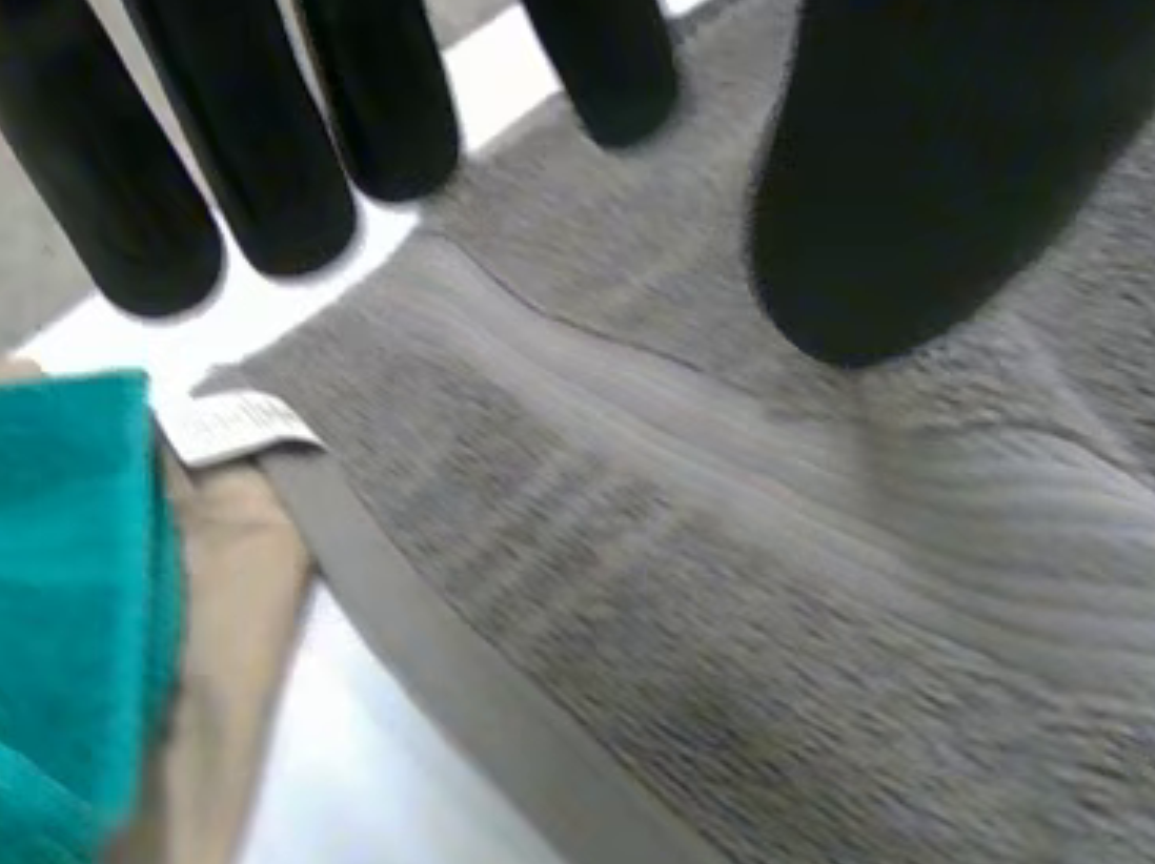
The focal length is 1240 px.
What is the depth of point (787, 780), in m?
0.211
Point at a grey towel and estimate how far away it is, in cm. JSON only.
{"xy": [724, 518], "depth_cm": 26.6}
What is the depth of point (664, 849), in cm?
21.5
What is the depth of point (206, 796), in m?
0.263
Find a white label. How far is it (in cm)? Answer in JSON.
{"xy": [213, 430], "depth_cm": 36.0}
